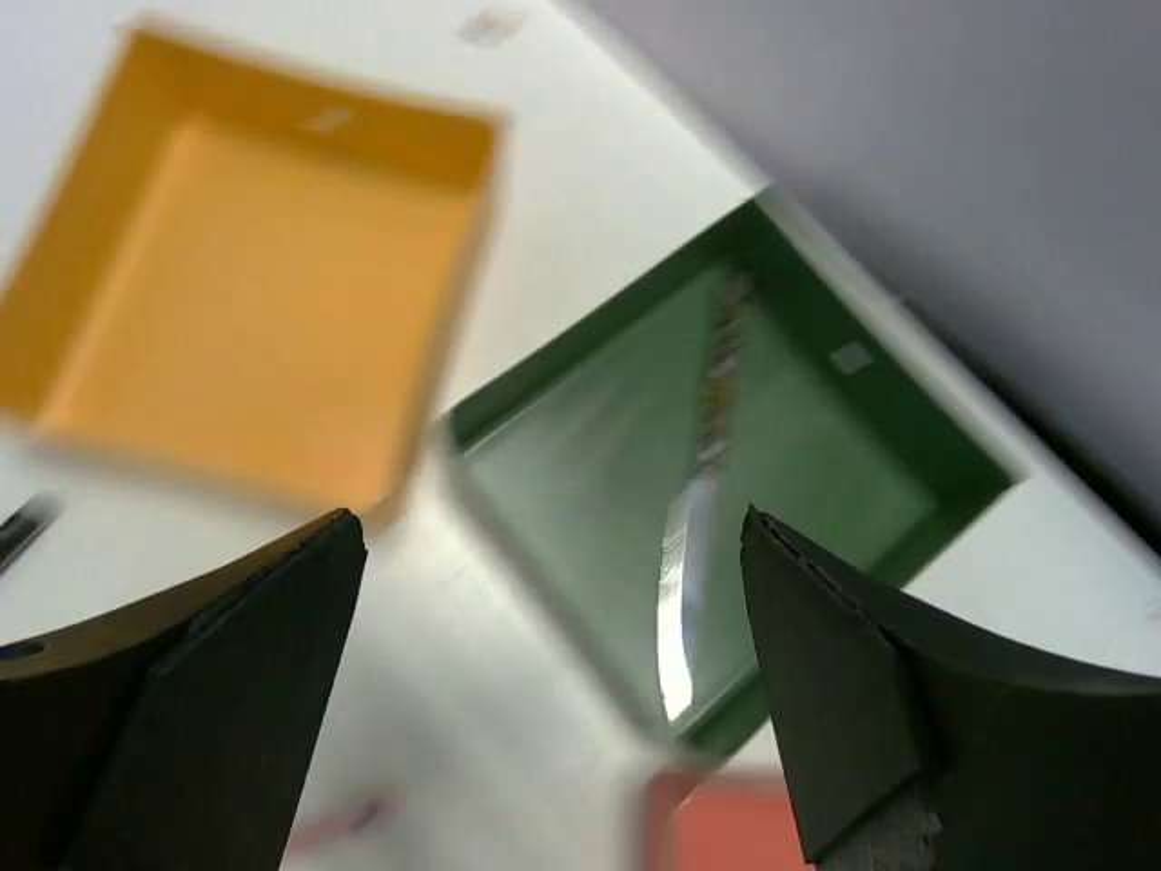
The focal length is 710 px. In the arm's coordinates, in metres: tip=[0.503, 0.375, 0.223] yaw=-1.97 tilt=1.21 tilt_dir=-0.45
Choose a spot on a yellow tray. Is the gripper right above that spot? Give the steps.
Yellow tray: at (231, 294)
Spot straight below the gripper: (515, 610)
Error right in the picture ≈ -0.152 m
Error up in the picture ≈ 0.155 m
Picture right, in the arm's axes = (cos(yaw), sin(yaw)) = (cos(-1.97), sin(-1.97)) = (-0.389, -0.921)
Picture up, in the arm's axes = (-sin(yaw), cos(yaw)) = (0.921, -0.389)
Move = error right × picture right + error up × picture up = -0.152 × (-0.389, -0.921) + 0.155 × (0.921, -0.389) = (0.202, 0.080) m
Target = tip + move = (0.503, 0.375) + (0.202, 0.080) = (0.705, 0.455) m
Length of the move = √(0.202² + 0.080²) = 0.217 m
Lined up (within 0.02 m)? 0.217 ≥ 0.02, so no
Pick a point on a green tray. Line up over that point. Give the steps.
Green tray: at (574, 445)
Spot straight below the gripper: (515, 610)
Error right in the picture ≈ 0.027 m
Error up in the picture ≈ 0.083 m
Picture right, in the arm's axes = (cos(yaw), sin(yaw)) = (cos(-1.97), sin(-1.97)) = (-0.389, -0.921)
Picture up, in the arm's axes = (-sin(yaw), cos(yaw)) = (0.921, -0.389)
Move = error right × picture right + error up × picture up = 0.027 × (-0.389, -0.921) + 0.083 × (0.921, -0.389) = (0.066, -0.057) m
Target = tip + move = (0.503, 0.375) + (0.066, -0.057) = (0.569, 0.318) m
Length of the move = √(0.066² + (-0.057)²) = 0.087 m
Already lined up (within 0.02 m)? 0.087 ≥ 0.02, so no
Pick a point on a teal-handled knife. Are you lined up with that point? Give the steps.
Teal-handled knife: at (686, 539)
Spot straight below the gripper: (515, 610)
Error right in the picture ≈ 0.085 m
Error up in the picture ≈ 0.036 m
Picture right, in the arm's axes = (cos(yaw), sin(yaw)) = (cos(-1.97), sin(-1.97)) = (-0.389, -0.921)
Picture up, in the arm's axes = (-sin(yaw), cos(yaw)) = (0.921, -0.389)
Move = error right × picture right + error up × picture up = 0.085 × (-0.389, -0.921) + 0.036 × (0.921, -0.389) = (0.000, -0.092) m
Target = tip + move = (0.503, 0.375) + (0.000, -0.092) = (0.503, 0.283) m
Length of the move = √(0.000² + (-0.092)²) = 0.092 m
Lined up (within 0.02 m)? 0.092 ≥ 0.02, so no
